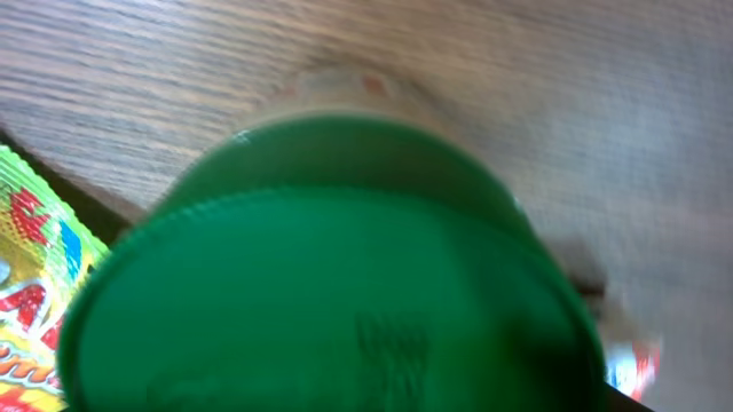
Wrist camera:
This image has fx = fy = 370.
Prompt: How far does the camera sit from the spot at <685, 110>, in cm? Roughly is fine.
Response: 12 centimetres.

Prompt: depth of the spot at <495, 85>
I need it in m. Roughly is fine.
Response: 0.11 metres.

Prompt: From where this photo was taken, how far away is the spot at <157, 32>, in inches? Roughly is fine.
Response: 4 inches.

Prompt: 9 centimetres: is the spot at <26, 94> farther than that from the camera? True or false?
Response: True.

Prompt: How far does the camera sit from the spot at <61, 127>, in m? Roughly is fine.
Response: 0.12 metres.

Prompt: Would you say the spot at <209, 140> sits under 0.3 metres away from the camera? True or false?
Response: True.

